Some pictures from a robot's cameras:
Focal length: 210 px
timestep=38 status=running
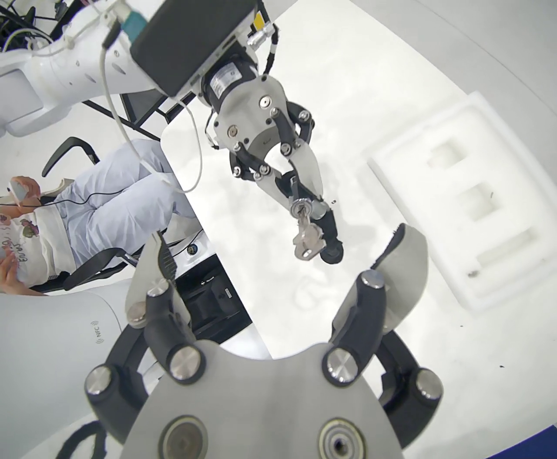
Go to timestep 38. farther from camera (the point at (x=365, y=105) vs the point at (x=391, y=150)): point at (x=365, y=105)
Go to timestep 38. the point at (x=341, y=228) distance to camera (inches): 16
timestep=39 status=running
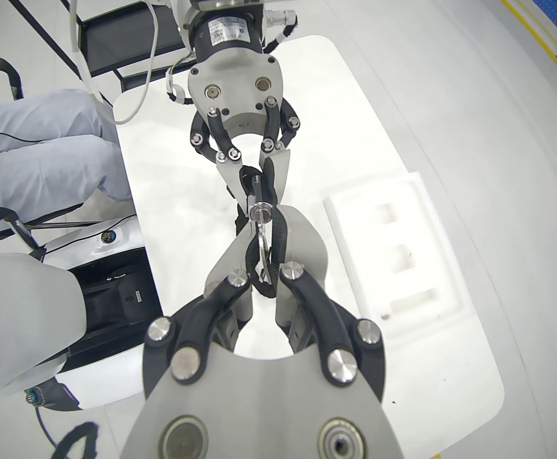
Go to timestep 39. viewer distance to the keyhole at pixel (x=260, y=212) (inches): 6
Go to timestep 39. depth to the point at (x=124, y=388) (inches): 24
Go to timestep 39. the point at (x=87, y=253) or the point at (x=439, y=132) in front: point at (x=87, y=253)
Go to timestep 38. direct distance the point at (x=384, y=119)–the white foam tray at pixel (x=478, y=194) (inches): 9
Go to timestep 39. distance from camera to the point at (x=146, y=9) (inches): 33
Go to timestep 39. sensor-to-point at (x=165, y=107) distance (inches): 20
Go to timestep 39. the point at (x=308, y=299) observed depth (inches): 3
